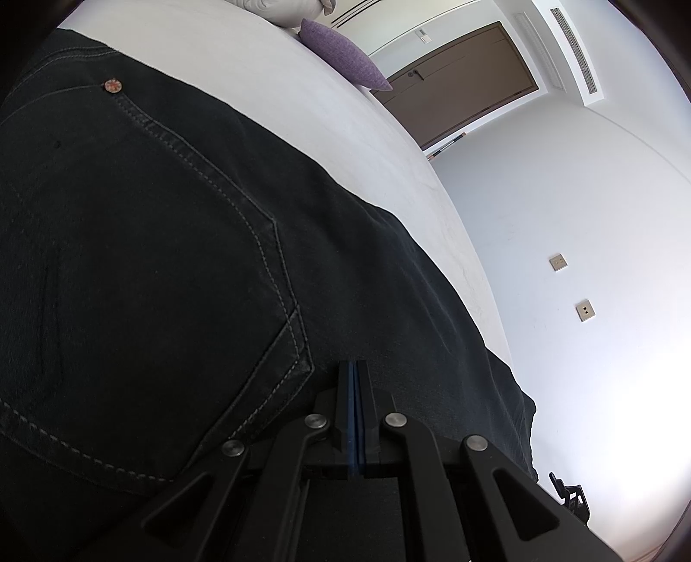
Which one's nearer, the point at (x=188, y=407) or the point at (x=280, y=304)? The point at (x=188, y=407)
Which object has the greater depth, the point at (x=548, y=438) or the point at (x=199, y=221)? The point at (x=548, y=438)
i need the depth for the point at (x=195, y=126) Approximately 11.1cm
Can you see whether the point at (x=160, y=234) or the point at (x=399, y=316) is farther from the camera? The point at (x=399, y=316)
